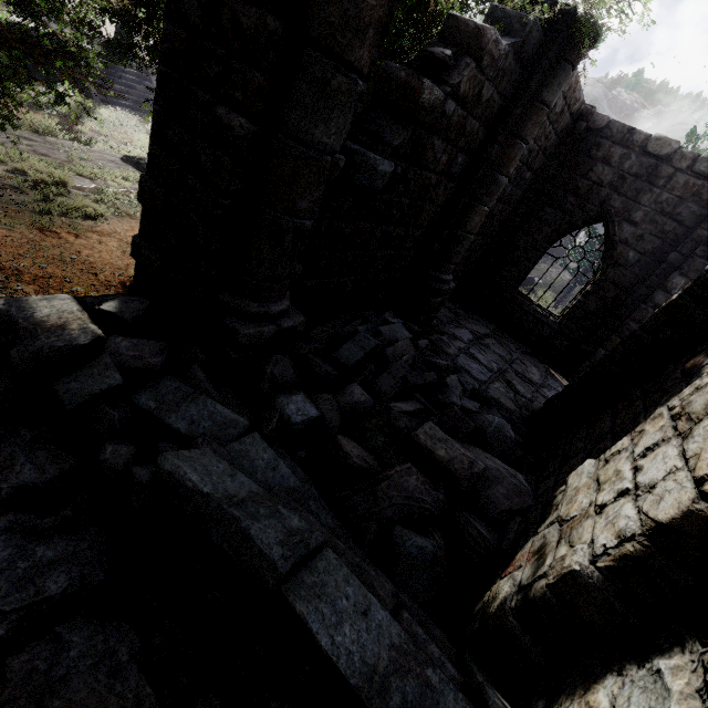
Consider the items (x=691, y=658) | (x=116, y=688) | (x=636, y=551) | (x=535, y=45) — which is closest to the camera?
(x=691, y=658)

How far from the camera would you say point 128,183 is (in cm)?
1033

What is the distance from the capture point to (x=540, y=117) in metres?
6.45

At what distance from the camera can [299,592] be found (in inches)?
72.4

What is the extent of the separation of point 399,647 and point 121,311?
148 inches

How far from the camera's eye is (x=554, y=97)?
632 cm

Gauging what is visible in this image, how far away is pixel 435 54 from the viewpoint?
475 centimetres

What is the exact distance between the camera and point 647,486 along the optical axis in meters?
2.03

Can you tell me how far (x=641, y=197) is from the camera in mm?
9172

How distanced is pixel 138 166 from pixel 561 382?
48.0 ft

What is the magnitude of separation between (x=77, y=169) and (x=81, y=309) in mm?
8561

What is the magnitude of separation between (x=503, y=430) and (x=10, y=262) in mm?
8292

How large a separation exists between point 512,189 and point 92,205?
10414mm

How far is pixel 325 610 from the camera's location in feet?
5.99

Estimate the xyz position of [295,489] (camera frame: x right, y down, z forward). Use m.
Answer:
(-0.46, 1.07, 2.81)

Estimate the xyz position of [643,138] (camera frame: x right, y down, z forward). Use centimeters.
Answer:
(728, -542, 891)

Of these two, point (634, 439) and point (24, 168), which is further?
point (24, 168)

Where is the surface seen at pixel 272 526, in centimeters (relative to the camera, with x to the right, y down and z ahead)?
(-46, 97, 200)

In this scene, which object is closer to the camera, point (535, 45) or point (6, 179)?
point (535, 45)

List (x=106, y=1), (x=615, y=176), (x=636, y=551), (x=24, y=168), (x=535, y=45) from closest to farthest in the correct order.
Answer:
(x=636, y=551) < (x=106, y=1) < (x=535, y=45) < (x=24, y=168) < (x=615, y=176)

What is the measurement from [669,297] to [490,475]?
828 centimetres

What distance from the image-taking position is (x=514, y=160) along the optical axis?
6836 millimetres

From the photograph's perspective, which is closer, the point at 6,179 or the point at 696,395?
the point at 696,395
